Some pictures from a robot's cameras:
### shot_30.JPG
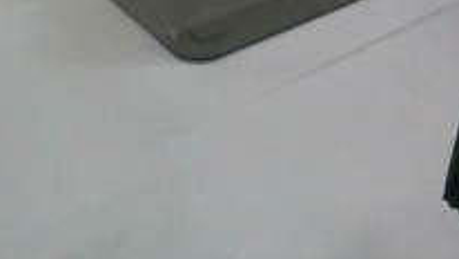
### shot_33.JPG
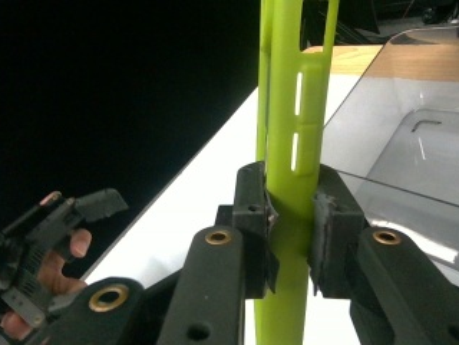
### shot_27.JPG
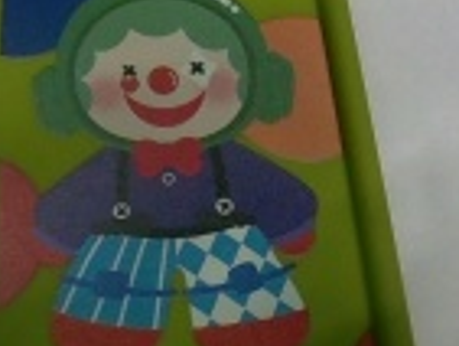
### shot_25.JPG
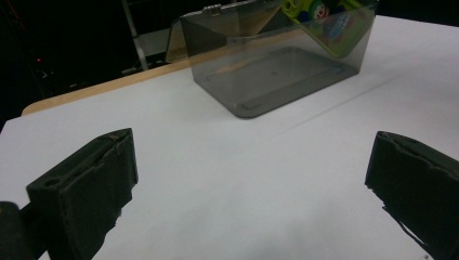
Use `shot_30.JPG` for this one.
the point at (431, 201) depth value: 0.217 meters
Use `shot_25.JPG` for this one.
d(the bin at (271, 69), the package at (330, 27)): 0.092 meters
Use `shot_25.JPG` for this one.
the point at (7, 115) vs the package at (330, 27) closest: the package at (330, 27)
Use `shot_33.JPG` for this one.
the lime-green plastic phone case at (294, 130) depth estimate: 0.081 meters
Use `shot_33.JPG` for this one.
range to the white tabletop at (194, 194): 0.460 meters
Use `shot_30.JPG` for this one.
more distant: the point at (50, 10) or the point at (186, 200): the point at (50, 10)
